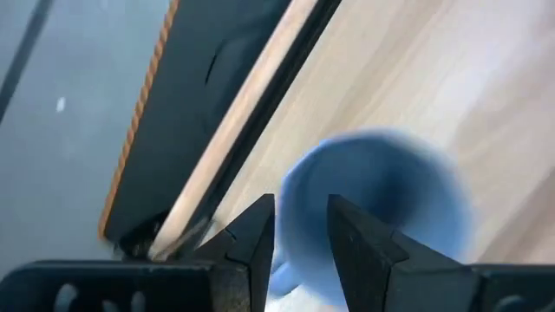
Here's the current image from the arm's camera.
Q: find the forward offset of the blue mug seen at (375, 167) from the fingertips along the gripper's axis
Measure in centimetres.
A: Still 11.0 cm.
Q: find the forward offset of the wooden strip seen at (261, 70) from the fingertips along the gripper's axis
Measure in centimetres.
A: Still 18.1 cm.
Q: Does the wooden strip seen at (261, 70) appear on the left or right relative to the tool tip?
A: left
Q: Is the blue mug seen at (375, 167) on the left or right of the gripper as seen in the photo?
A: Should be right.
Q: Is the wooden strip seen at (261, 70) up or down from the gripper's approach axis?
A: Shift up.
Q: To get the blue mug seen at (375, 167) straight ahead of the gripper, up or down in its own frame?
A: Move the gripper down.
